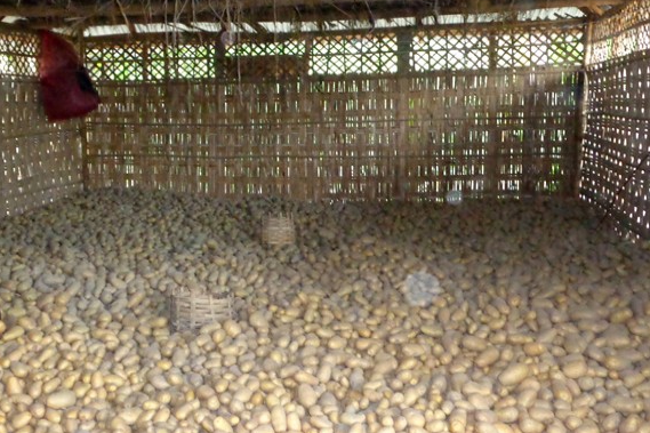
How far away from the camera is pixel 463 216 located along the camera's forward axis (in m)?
5.21

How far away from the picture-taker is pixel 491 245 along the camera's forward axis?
4.23 meters

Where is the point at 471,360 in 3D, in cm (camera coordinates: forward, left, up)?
(273, -50, -50)

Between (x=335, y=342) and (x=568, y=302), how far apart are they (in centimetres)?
102

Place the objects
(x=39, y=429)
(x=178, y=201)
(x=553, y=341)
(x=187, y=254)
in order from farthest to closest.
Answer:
1. (x=178, y=201)
2. (x=187, y=254)
3. (x=553, y=341)
4. (x=39, y=429)

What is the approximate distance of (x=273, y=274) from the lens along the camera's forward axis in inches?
146

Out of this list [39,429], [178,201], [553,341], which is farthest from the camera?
[178,201]

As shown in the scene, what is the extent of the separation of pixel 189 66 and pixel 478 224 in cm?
269

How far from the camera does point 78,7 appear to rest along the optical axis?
459 centimetres

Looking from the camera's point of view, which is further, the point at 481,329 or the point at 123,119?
the point at 123,119

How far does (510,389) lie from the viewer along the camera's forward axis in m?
2.54

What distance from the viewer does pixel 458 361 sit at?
2725mm

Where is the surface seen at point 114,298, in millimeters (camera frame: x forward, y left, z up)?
(3338, 918, -359)

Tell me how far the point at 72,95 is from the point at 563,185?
3761 millimetres

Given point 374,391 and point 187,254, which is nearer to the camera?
point 374,391

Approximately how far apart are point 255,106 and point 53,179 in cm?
168

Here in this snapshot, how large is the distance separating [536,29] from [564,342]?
3607 mm

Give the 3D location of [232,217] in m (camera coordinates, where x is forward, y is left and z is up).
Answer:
(5.27, 0.63, -0.01)

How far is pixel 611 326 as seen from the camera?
2.94 meters

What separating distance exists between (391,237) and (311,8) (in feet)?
5.14

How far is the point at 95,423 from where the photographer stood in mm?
2331

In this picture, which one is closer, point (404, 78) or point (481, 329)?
point (481, 329)

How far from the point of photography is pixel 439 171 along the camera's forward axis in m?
6.04
